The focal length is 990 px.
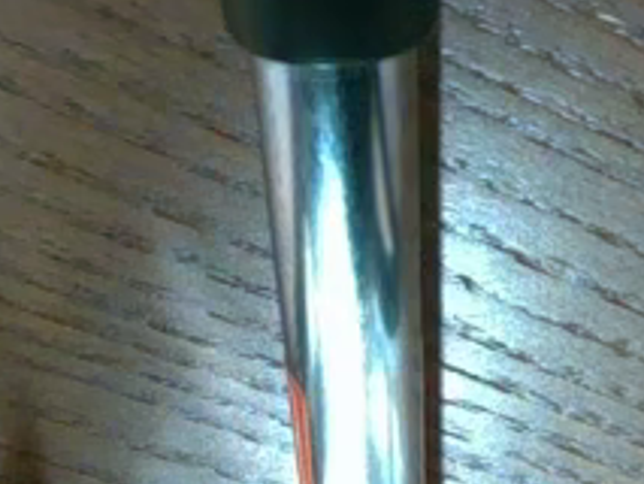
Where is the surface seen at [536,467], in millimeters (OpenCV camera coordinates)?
(19, 20, 87)

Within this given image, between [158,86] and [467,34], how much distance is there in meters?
0.022

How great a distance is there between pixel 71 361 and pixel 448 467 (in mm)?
34

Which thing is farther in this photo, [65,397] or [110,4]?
[65,397]

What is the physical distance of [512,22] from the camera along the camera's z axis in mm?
64

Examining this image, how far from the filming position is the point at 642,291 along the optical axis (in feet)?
0.245

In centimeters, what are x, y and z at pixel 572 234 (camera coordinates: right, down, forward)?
(1.9, -0.1, 7.2)

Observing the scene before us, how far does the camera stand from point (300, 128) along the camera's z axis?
6.0 cm

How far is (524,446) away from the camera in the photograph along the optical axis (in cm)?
8.6

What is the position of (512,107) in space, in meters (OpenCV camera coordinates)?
(0.013, -0.009, 0.067)

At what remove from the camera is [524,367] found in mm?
80

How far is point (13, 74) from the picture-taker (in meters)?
0.073

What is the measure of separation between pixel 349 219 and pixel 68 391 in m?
0.038

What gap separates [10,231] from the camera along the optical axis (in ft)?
0.264

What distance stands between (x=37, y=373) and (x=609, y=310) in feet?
0.159

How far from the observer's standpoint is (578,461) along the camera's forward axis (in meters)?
0.086

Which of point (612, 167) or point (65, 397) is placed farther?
point (65, 397)

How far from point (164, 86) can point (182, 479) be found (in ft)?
0.132

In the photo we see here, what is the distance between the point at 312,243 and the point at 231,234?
0.047ft

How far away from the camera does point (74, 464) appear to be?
95 millimetres
